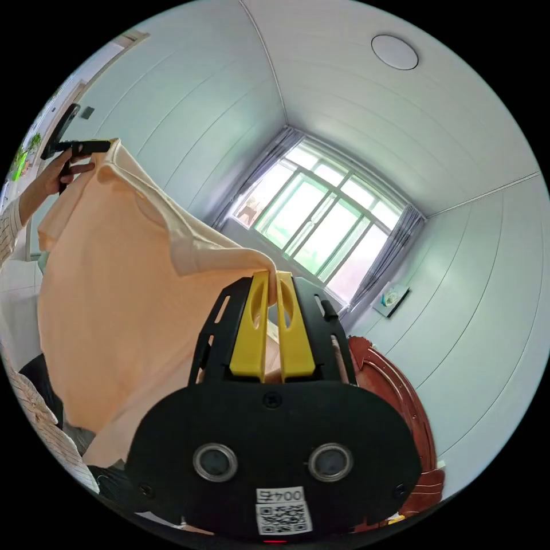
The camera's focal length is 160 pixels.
### depth of the point at [240, 215]
about 9.8 ft

### Find the distance between the point at [340, 310] and the camera.
about 8.3 ft

### What is the distance between the point at [304, 172] and the point at [334, 271], measured point to point?
about 6.4 ft

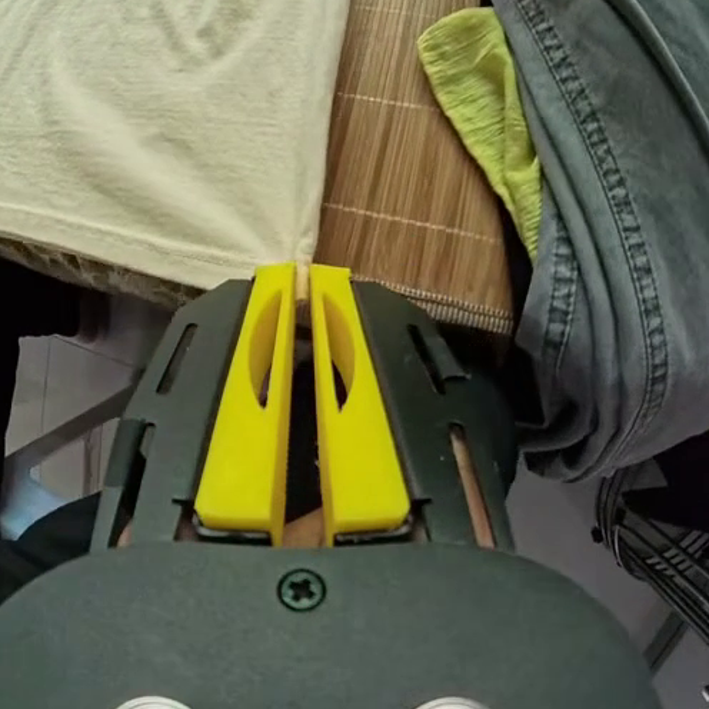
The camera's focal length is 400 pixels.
### depth of the point at [636, 80]
about 0.4 ft

### Find the distance between the point at [586, 169] and the camera.
about 0.5 ft

### What is the distance between the point at [403, 30] and the point at [428, 295], measured point to point?
about 0.5 ft

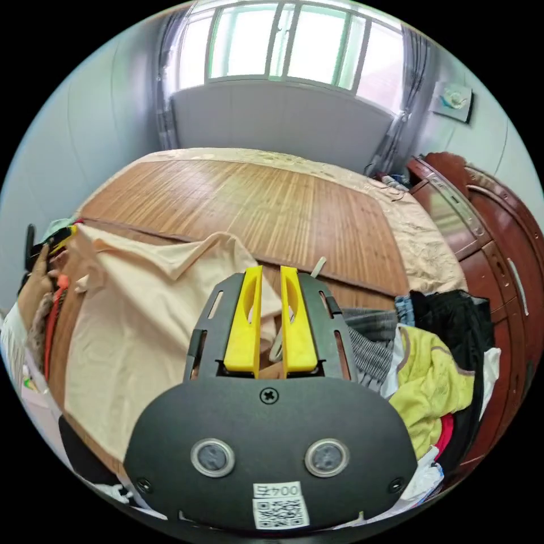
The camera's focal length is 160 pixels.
### depth of the point at [289, 216]
about 1.7 ft

### Find the distance between the point at [135, 224] and the camera.
about 1.4 ft

### What is the distance between the point at [205, 237] and the point at [135, 224], measured point to point?
about 1.1 ft

